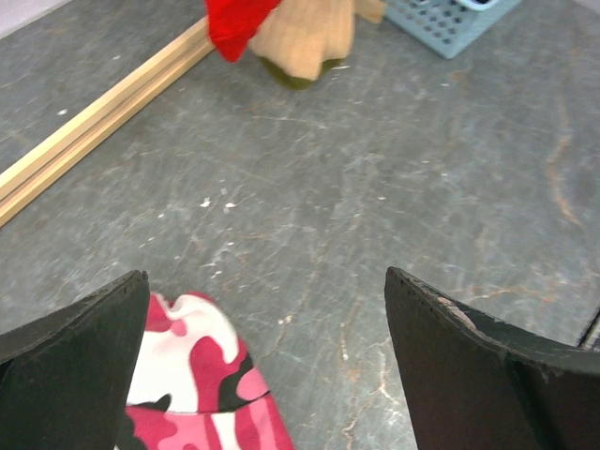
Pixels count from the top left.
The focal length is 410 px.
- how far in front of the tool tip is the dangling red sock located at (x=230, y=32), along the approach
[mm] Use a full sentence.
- The along-axis distance from the fingertips to the dangling red sock located at (x=230, y=32) works out to 158 mm.
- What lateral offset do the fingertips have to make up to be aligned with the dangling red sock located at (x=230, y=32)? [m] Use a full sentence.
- Compared with the fingertips, the dangling red sock located at (x=230, y=32) sits off to the side by 0.021 m left.
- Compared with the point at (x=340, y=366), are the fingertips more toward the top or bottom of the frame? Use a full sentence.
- The fingertips are closer to the top edge than the point at (x=340, y=366).
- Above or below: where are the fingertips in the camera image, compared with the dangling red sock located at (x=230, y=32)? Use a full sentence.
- The fingertips appear below the dangling red sock located at (x=230, y=32) in the camera image.
